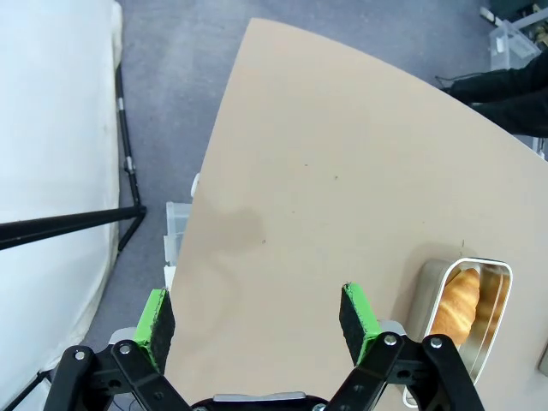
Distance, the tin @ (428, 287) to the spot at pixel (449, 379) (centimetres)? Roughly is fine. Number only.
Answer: 25
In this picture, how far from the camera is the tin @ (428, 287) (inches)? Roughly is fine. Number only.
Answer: 12
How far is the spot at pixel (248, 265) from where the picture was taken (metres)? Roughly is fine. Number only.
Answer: 0.30
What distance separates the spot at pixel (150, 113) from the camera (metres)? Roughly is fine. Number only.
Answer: 1.08
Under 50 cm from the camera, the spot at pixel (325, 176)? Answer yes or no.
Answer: Yes.
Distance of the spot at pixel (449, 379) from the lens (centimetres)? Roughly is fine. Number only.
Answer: 7
